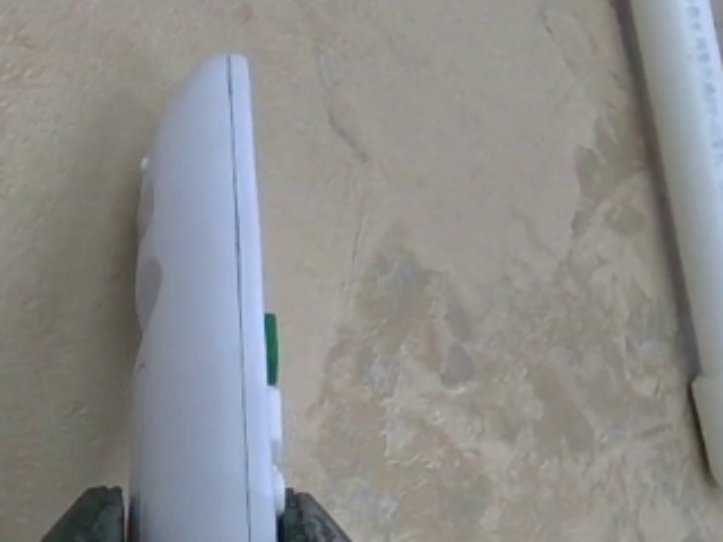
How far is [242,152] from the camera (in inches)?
6.69

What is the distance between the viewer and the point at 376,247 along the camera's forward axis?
10.27 inches

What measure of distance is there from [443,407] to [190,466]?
0.151 metres

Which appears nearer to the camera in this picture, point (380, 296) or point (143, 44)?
point (143, 44)

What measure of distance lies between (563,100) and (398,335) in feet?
0.413

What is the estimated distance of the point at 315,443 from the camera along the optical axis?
23.2cm

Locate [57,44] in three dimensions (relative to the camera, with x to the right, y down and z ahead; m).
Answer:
(-0.062, -0.046, 0.196)

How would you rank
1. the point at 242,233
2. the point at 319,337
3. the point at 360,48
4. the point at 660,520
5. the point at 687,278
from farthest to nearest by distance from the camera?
the point at 687,278 > the point at 660,520 > the point at 360,48 > the point at 319,337 > the point at 242,233

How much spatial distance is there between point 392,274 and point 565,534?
105 millimetres

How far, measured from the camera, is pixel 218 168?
0.543 ft

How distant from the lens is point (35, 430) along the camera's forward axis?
17.7 cm

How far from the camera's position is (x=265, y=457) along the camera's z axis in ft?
0.426

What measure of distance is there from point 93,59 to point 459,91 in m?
0.130

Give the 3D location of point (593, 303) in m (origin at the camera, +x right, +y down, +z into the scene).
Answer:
(0.075, 0.012, 0.340)

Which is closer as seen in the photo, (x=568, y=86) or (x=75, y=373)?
(x=75, y=373)

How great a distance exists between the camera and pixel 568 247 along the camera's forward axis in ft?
1.096

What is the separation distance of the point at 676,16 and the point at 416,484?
8.16 inches

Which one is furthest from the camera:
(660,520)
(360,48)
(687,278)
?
(687,278)

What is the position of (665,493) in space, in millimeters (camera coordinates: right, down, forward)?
(105, 79, 357)

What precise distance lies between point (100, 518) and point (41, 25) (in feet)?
0.373

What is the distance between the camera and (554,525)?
0.302m

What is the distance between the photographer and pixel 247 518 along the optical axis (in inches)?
4.80

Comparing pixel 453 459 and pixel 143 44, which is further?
pixel 453 459
